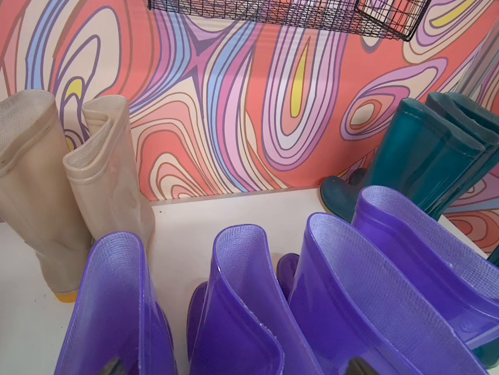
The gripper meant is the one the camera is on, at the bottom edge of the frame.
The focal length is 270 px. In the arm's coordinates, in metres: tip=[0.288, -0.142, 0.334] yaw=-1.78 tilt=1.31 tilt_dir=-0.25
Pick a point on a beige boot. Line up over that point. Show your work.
Beige boot: pixel (10, 146)
Spot straight below the gripper: below the image
Offset right in the image ≈ -0.216 m
Offset up in the image ≈ 0.208 m
Image right, in the arm's axes = (cos(yaw), sin(yaw)) = (cos(-1.78), sin(-1.78)) = (-0.208, -0.978)
Image up, in the arm's axes = (-sin(yaw), cos(yaw)) = (0.978, -0.208)
Move = offset right * image right + offset up * image up = -0.216 * (-0.208, -0.978) + 0.208 * (0.978, -0.208) = (0.248, 0.168) m
New position = tip + move = (0.288, -0.142) + (0.248, 0.168) = (0.536, 0.026) m
Distance to move = sqrt(0.248^2 + 0.168^2) = 0.300 m
Lined up before moving (within 0.02 m)? 0.300 >= 0.02, so no
